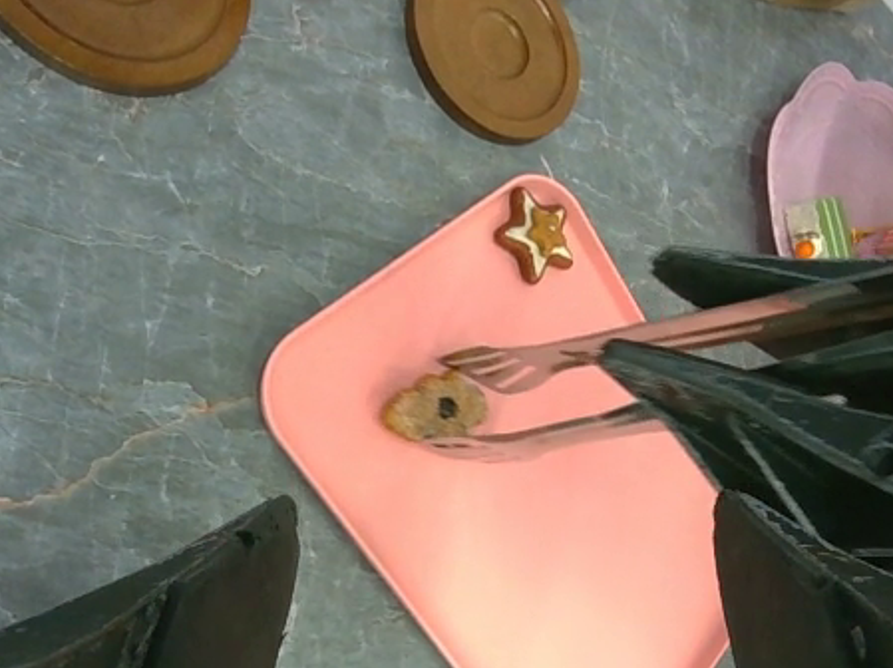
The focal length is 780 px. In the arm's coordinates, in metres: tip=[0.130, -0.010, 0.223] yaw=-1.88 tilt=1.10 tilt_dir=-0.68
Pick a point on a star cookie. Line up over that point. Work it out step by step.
Star cookie: at (534, 237)
Spot straight below the gripper: (205, 516)
Offset right in the image ≈ 0.159 m
Offset up in the image ≈ 0.149 m
Image right, in the arm's axes = (cos(yaw), sin(yaw)) = (cos(-1.88), sin(-1.88)) = (-0.304, -0.953)
Image up, in the arm's axes = (-sin(yaw), cos(yaw)) = (0.953, -0.304)
Move = offset right · image right + offset up · image up = 0.159 · (-0.304, -0.953) + 0.149 · (0.953, -0.304) = (0.094, -0.197) m
New position = tip + move = (0.130, -0.010) + (0.094, -0.197) = (0.224, -0.207) m
Length of the move = √(0.094² + (-0.197)²) = 0.218 m
Lined up to begin with (within 0.02 m)? 0.218 ≥ 0.02, so no
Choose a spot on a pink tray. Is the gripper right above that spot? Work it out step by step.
Pink tray: at (555, 571)
Spot straight below the gripper: (205, 516)
Offset right in the image ≈ 0.185 m
Offset up in the image ≈ -0.031 m
Image right, in the arm's axes = (cos(yaw), sin(yaw)) = (cos(-1.88), sin(-1.88)) = (-0.304, -0.953)
Image up, in the arm's axes = (-sin(yaw), cos(yaw)) = (0.953, -0.304)
Move = offset right · image right + offset up · image up = 0.185 · (-0.304, -0.953) + (-0.031) · (0.953, -0.304) = (-0.086, -0.167) m
New position = tip + move = (0.130, -0.010) + (-0.086, -0.167) = (0.044, -0.177) m
Length of the move = √((-0.086)² + (-0.167)²) = 0.188 m
Lined up (within 0.02 m)? 0.188 ≥ 0.02, so no
